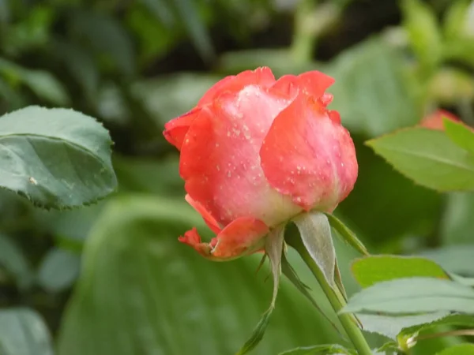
Query: depth from camera for the outer petal @ <234, 158>
Result: 258 mm
Query: Guess how far the rose bud @ <261, 157> is from the lens.
Result: 254 mm
Query: Tell me the distance from the camera to the curled petal edge @ <230, 240>.
Result: 255 mm
Query: Can you measure the small leaflet near bud @ <318, 242> to the rose bud @ <261, 157>?
Result: 26 mm
Query: how about the small leaflet near bud @ <318, 242>, is it farther than 600 mm from the camera
Answer yes or no.
Result: no
